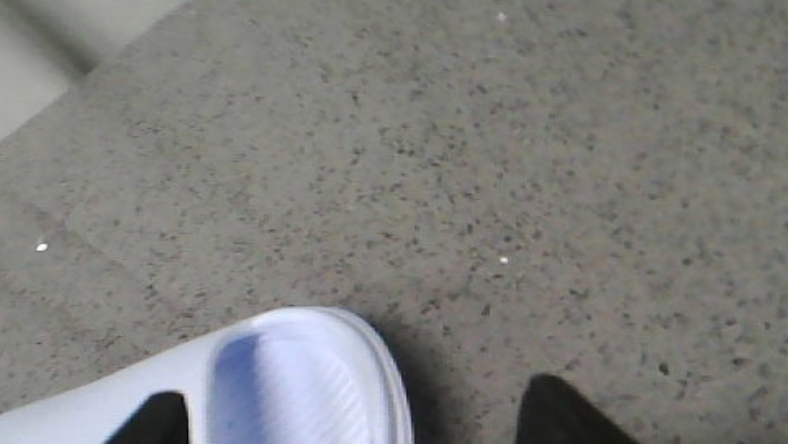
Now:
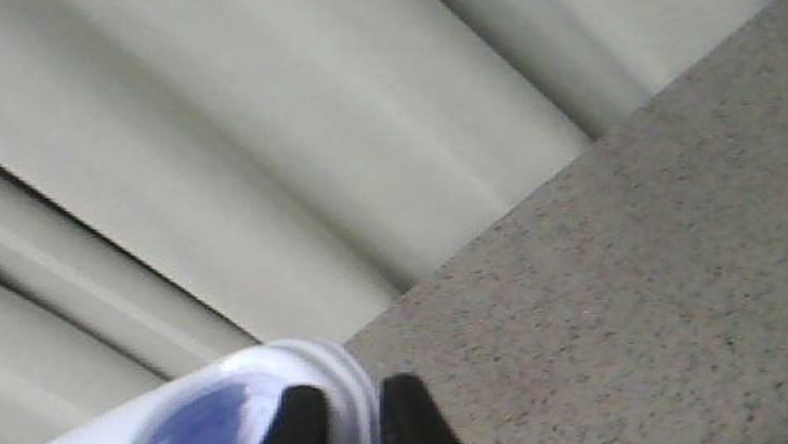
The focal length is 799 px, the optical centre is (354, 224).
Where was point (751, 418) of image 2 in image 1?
[356, 163]
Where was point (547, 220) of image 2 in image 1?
out of view
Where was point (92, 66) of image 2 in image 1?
out of view
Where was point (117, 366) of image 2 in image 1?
out of view
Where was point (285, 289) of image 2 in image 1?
out of view
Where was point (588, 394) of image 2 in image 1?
[228, 155]
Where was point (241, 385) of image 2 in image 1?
moved
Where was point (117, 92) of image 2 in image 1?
out of view
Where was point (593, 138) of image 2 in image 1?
out of view
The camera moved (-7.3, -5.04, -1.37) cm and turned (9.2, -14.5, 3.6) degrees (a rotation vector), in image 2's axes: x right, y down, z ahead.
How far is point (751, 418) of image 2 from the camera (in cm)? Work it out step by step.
Match in image 1: (356, 163)
Lens distortion: small
With the camera's turn undone = (356, 163) rotated by (-9.2, 14.5, -3.6) degrees = (563, 286)
Shift in x = 563 - 751 = -188 px
Pixels from centre = 563 - 354 = 209 px
Depth = (focal length × move right - pixels from centre × move ahead) / shift = (799 × (-7.3) - 209 × (-1.37)) / (-188) = (-5832.7 - (-286.33)) / (-188) = -5546.37 / (-188) = 29.5 cm
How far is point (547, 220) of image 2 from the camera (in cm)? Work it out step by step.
Match in image 1: out of view, so can't triangulate
Depth by eye ≈ 48.3 cm
